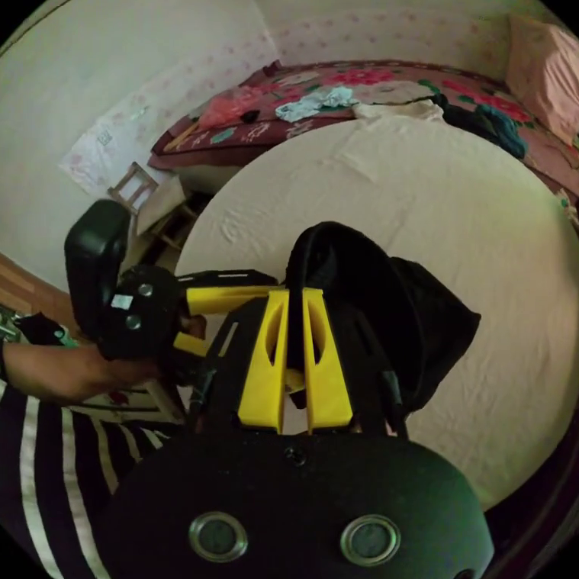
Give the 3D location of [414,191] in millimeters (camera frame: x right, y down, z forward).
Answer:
(317, -250, 458)

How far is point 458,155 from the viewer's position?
0.459 metres

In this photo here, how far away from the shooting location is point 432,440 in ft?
0.847

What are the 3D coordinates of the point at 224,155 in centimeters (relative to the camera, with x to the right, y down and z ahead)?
(-44.1, -90.6, 125.0)

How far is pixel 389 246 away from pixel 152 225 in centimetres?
191.0

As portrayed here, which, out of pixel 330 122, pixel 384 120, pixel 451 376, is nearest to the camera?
pixel 451 376

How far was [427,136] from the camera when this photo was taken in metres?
0.532

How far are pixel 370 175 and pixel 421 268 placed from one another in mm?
322

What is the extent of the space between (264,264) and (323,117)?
936 millimetres

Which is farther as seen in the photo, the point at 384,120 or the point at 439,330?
the point at 384,120

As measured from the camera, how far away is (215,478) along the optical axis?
39 mm

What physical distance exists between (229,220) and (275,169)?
9.78 inches

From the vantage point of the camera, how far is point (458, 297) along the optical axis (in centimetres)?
33.2

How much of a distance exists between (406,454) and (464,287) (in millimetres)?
430

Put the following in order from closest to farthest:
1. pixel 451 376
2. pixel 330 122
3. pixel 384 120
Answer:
pixel 451 376 < pixel 384 120 < pixel 330 122

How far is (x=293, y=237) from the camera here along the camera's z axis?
0.516m

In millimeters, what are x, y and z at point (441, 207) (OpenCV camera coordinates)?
(364, -200, 416)

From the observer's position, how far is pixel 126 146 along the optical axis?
1.521 m

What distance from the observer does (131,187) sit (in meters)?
1.725

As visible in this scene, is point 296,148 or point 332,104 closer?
point 296,148

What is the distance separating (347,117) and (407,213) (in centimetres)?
77.3

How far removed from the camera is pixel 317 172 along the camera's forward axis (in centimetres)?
59.9

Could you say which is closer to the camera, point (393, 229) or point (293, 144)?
point (393, 229)
